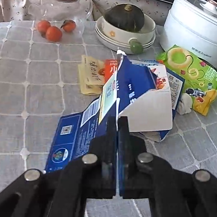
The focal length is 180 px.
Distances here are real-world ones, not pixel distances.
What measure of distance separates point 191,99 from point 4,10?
614 mm

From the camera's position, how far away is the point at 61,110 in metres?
0.313

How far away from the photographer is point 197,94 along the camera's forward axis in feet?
1.309

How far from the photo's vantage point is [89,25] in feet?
1.738

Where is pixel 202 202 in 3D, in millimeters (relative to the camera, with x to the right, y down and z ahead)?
(34, 37, 56)

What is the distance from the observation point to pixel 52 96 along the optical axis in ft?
1.068

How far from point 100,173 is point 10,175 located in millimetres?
196

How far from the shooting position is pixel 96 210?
220 millimetres

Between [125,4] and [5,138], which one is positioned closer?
[5,138]

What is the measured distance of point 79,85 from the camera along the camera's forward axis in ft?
1.183

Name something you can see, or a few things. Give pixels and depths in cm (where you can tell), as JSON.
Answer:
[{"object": "torn blue carton", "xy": [125, 97]}, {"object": "table", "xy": [11, 103], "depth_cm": 28.7}]

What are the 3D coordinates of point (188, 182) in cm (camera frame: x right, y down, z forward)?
(3.4, 3.4, 7.1)

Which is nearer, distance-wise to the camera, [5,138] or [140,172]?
[140,172]

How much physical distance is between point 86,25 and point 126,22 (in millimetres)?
159

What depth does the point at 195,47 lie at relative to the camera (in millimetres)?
429

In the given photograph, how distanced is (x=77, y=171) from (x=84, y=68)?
309mm

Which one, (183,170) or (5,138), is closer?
(5,138)

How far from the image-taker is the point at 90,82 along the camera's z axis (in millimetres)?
336
